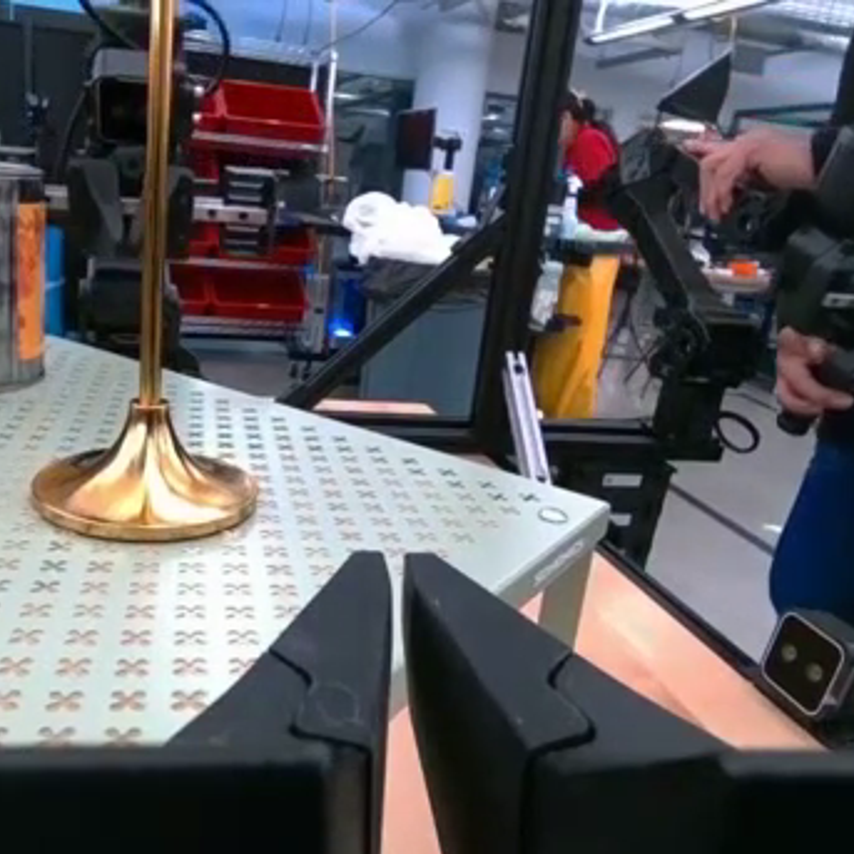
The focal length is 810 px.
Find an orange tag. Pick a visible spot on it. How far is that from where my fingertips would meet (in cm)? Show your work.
Where the fingertips would meet: pixel (400, 597), depth ≈ 11.0 cm
Orange tag: pixel (33, 212), depth ≈ 33.8 cm
Ahead = object depth - fingertip depth = 33.8 - 11.0 = 22.8 cm
Right of the fingertips ≈ -13.3 cm
Down from the fingertips ≈ -12.1 cm
Total distance = sqrt(ahead^2 + right^2 + down^2) = sqrt(22.8^2 + (-13.3)^2 + (-12.1)^2) = 29.0 cm
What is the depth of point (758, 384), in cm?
87.9
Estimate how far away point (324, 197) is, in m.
4.995
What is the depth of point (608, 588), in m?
0.568
